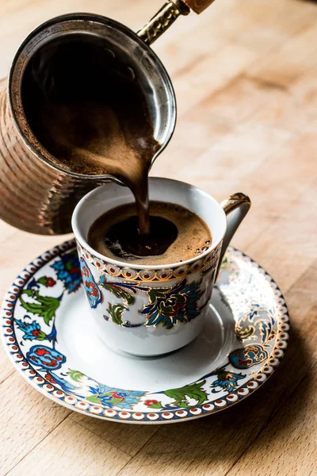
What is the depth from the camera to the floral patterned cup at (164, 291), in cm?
42.2
